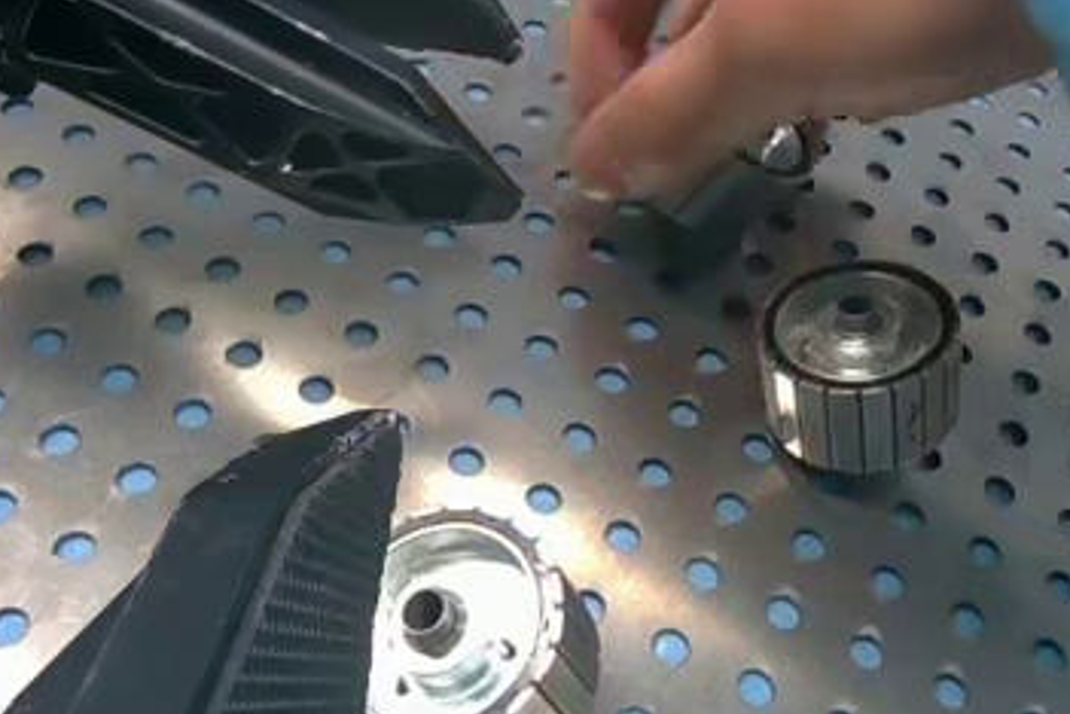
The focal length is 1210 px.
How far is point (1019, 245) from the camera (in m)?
0.298
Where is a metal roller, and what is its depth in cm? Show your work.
Location: (858, 340)
Edge pixels: (853, 264), (870, 470)
Apparent size = sqrt((870 - 853)^2 + (470 - 264)^2) = 207 px
True size ≈ 4.1 cm
Distance = focal length * true size / apparent size = 1210 * 4.1 / 207 = 24.0 cm
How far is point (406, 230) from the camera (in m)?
0.255
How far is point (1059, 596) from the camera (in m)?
0.232
